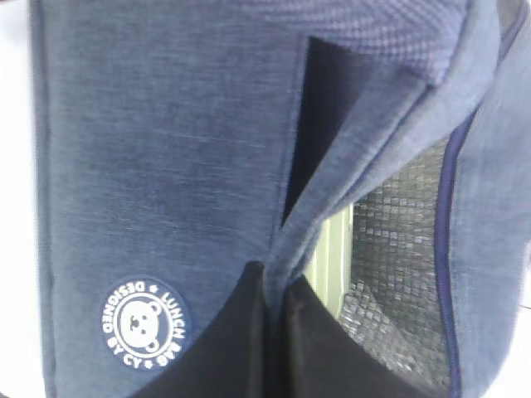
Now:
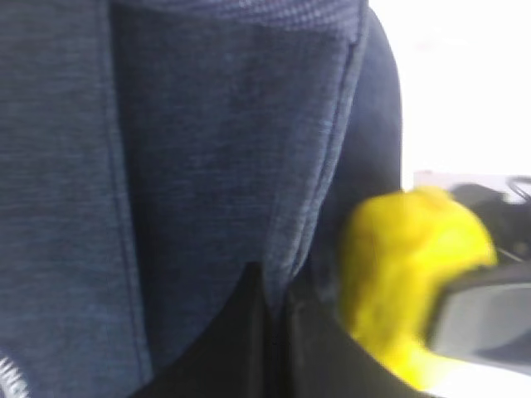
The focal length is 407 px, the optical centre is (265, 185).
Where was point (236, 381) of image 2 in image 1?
on the gripper
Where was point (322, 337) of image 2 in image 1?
on the gripper
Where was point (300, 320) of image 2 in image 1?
on the gripper
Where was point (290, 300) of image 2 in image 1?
on the gripper
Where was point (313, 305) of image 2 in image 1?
on the gripper
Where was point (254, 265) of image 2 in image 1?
on the gripper
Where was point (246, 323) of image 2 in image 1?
on the gripper
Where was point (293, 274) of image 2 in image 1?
on the gripper
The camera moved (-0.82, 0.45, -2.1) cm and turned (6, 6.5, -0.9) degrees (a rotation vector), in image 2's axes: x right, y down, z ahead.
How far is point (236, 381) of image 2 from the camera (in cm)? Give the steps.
Match in image 1: it moves with the camera, so can't triangulate
Estimated depth ≈ 6.4 cm
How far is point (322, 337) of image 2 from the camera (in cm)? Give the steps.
Match in image 1: it moves with the camera, so can't triangulate
Estimated depth ≈ 7.9 cm
